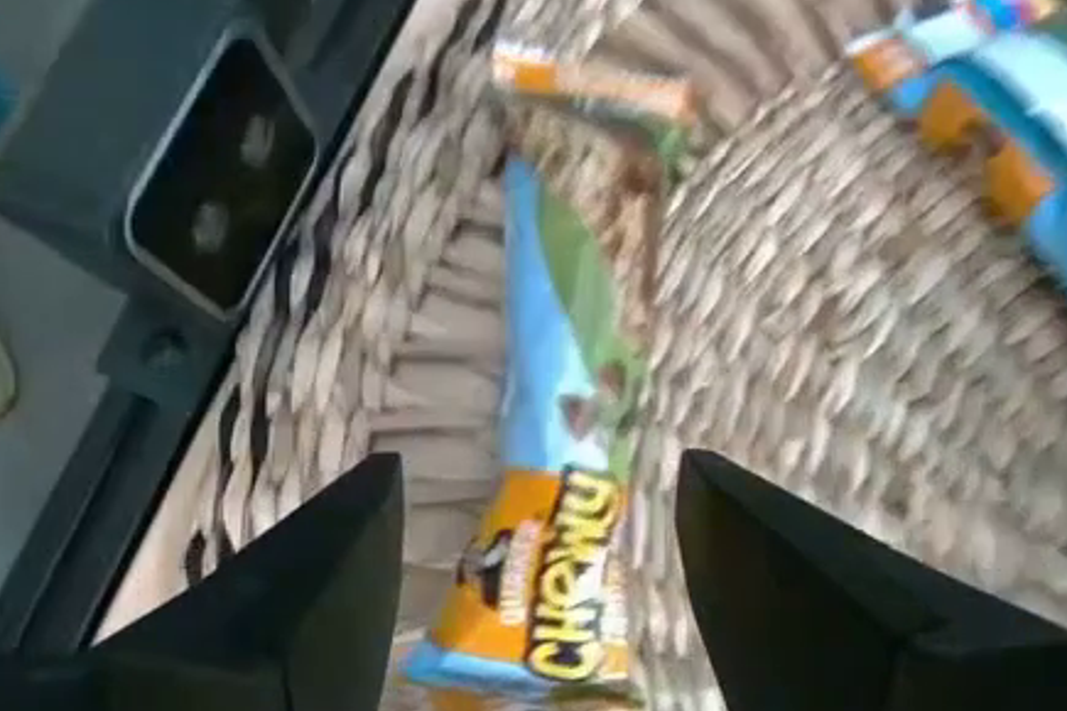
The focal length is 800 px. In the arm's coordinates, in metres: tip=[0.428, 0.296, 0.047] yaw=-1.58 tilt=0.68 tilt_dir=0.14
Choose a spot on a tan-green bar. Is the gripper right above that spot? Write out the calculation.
Tan-green bar: pixel (550, 491)
Spot straight below the gripper: (542, 503)
Gap right in the picture ≈ 0.002 m
Gap up in the picture ≈ 0.002 m
Picture right, in the arm's axes = (cos(yaw), sin(yaw)) = (cos(-1.58), sin(-1.58)) = (-0.009, -1.000)
Picture up, in the arm's axes = (-sin(yaw), cos(yaw)) = (1.000, -0.009)
Move = gap right × picture right + gap up × picture up = 0.002 × (-0.009, -1.000) + 0.002 × (1.000, -0.009) = (0.002, -0.002) m
Target = tip + move = (0.428, 0.296) + (0.002, -0.002) = (0.430, 0.294) m
Distance to move = √(0.002² + (-0.002)²) = 0.003 m
Lined up (within 0.02 m)? 0.003 < 0.02, so yes
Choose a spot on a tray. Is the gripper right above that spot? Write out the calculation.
Tray: pixel (818, 368)
Spot straight below the gripper: (542, 503)
Gap right in the picture ≈ 0.055 m
Gap up in the picture ≈ 0.029 m
Picture right, in the arm's axes = (cos(yaw), sin(yaw)) = (cos(-1.58), sin(-1.58)) = (-0.009, -1.000)
Picture up, in the arm's axes = (-sin(yaw), cos(yaw)) = (1.000, -0.009)
Move = gap right × picture right + gap up × picture up = 0.055 × (-0.009, -1.000) + 0.029 × (1.000, -0.009) = (0.029, -0.055) m
Target = tip + move = (0.428, 0.296) + (0.029, -0.055) = (0.457, 0.241) m
Distance to move = √(0.029² + (-0.055)²) = 0.062 m
Lined up (within 0.02 m)? 0.062 ≥ 0.02, so no
